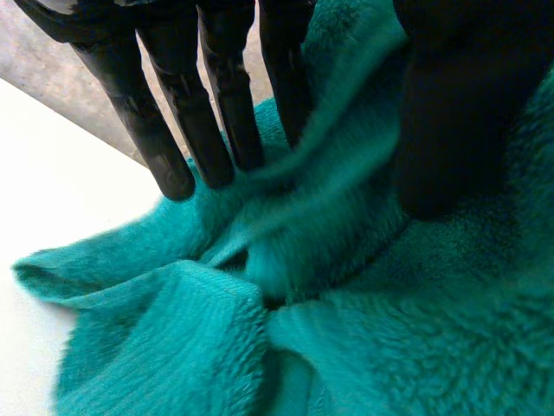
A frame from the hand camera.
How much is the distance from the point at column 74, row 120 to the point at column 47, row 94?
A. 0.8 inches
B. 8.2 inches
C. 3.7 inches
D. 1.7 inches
D. 1.7 inches
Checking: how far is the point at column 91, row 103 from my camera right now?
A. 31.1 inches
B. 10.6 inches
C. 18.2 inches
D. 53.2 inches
C. 18.2 inches
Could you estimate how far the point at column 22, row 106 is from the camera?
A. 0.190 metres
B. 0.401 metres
B. 0.401 metres
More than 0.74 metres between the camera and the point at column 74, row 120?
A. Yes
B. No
B. No
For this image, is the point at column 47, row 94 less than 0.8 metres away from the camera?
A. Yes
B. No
A. Yes
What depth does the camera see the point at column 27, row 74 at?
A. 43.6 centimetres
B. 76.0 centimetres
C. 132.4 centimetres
A. 43.6 centimetres
